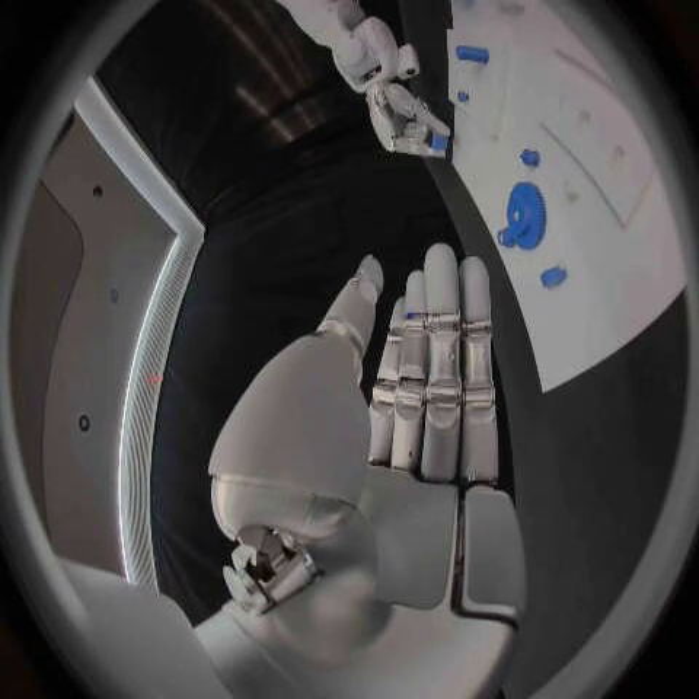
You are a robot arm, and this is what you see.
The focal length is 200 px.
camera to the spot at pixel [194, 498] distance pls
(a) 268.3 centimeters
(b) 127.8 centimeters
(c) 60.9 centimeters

c

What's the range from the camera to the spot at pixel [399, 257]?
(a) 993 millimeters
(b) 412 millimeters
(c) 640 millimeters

c

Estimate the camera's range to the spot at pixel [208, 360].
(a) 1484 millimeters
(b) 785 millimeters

b

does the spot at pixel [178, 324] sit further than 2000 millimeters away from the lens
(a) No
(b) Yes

a

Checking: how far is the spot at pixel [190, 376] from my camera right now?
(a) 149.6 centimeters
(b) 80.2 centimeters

b

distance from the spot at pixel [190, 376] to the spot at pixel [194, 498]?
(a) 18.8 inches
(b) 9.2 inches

a

